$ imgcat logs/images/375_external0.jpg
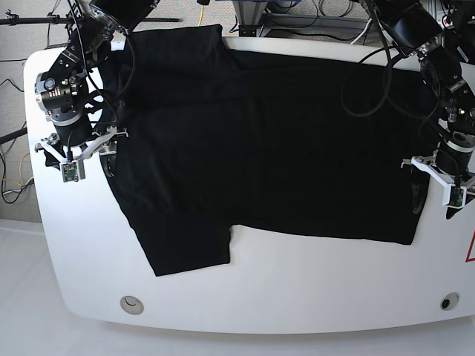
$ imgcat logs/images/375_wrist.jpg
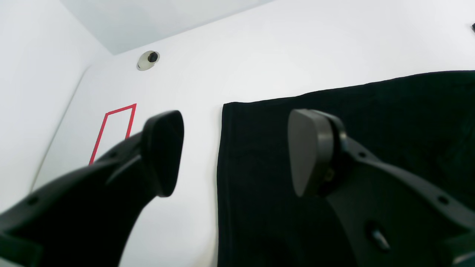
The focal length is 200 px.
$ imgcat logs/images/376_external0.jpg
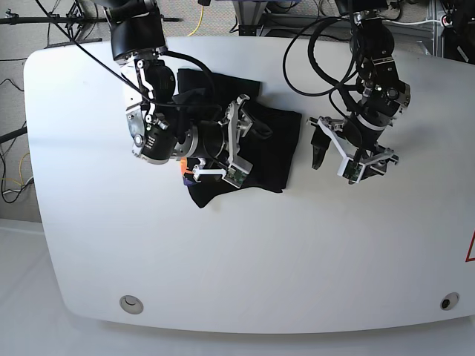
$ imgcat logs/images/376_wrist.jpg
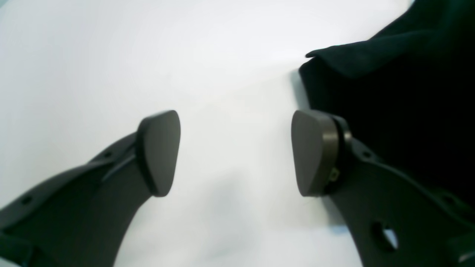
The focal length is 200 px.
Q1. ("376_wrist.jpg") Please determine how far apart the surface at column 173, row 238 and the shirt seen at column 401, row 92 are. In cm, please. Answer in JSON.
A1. {"estimate_cm": 25.1}

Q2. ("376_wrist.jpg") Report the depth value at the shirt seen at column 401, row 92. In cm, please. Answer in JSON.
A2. {"estimate_cm": 18.3}

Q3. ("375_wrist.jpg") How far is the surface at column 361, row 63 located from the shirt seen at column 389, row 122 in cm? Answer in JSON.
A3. {"estimate_cm": 11.0}

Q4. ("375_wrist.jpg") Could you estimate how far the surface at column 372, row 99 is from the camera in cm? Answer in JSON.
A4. {"estimate_cm": 27.8}

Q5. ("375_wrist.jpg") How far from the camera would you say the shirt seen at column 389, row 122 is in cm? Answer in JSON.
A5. {"estimate_cm": 25.6}

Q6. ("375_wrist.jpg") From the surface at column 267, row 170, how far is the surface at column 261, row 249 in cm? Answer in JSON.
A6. {"estimate_cm": 9.8}

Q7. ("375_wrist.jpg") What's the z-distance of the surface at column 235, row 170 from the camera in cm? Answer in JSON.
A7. {"estimate_cm": 29.8}

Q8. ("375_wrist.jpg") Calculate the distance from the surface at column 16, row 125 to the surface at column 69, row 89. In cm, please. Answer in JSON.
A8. {"estimate_cm": 15.6}

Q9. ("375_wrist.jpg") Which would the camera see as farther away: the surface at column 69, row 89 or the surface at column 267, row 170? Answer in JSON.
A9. {"estimate": "surface at column 69, row 89"}

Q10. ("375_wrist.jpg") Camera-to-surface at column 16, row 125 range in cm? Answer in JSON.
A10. {"estimate_cm": 46.3}

